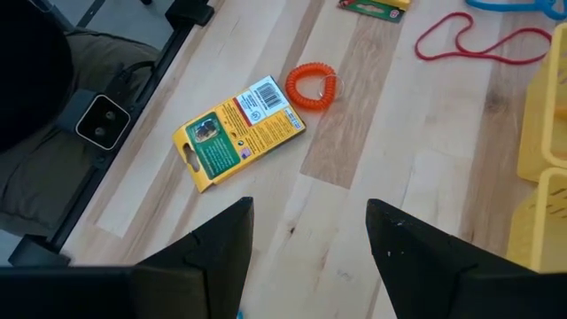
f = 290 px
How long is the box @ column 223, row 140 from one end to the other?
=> 11 cm
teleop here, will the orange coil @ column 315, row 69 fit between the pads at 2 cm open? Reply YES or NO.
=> NO
